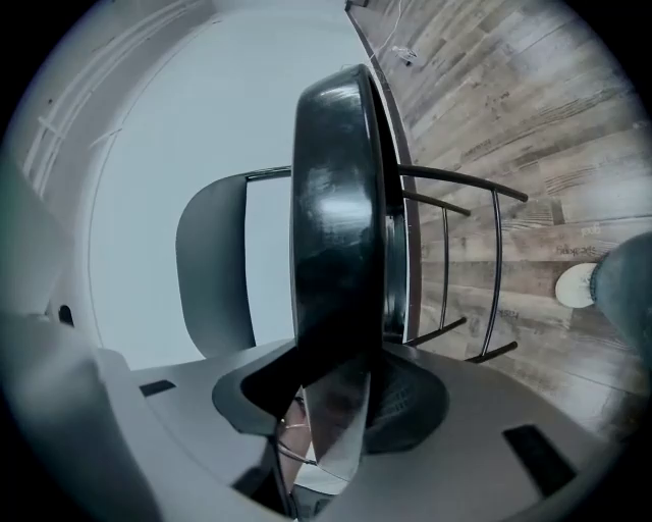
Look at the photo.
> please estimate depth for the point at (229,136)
0.537 m
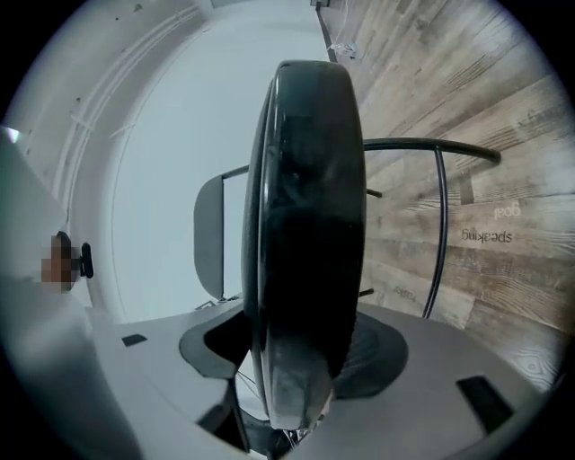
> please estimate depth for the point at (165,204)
0.764 m
